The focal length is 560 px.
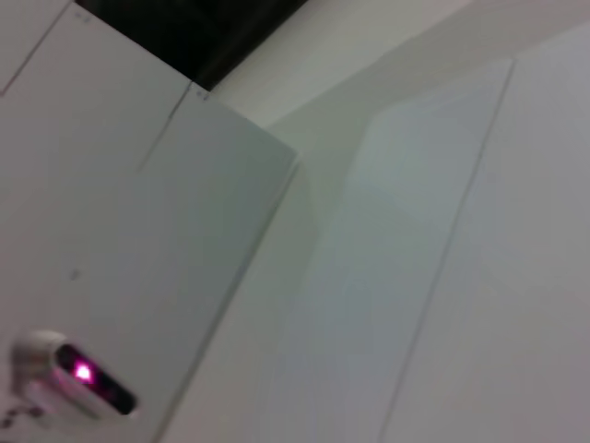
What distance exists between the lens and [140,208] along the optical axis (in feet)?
4.31

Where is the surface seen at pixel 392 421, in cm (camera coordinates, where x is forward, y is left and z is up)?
(67.7, -10.9, -23.8)

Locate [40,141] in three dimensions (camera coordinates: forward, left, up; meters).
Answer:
(1.237, 0.574, 0.181)

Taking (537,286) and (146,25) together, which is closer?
(537,286)

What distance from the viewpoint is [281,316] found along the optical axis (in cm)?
105.6

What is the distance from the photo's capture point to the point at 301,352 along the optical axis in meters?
0.93

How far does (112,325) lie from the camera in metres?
1.25

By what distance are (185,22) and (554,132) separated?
10.218 ft

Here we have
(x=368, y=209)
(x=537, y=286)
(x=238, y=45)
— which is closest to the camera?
(x=537, y=286)

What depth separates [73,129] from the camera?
1.27 metres

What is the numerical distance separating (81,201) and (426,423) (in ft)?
3.06

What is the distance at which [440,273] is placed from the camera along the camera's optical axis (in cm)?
73.8

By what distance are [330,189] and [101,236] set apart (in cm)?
53.1

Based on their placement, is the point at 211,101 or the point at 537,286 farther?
the point at 211,101

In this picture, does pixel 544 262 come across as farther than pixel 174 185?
No

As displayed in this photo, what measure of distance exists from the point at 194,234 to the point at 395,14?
71.9 cm

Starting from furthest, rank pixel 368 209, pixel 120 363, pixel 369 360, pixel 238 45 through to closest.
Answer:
pixel 238 45 → pixel 120 363 → pixel 368 209 → pixel 369 360

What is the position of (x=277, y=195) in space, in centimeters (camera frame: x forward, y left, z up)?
(147.1, 6.3, 7.6)

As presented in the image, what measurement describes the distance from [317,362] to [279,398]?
0.325 feet

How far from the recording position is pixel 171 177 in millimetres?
1357

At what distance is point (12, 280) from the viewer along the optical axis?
1.18 metres

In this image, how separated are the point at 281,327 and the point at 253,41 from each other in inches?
72.55

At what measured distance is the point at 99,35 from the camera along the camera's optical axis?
1.34m
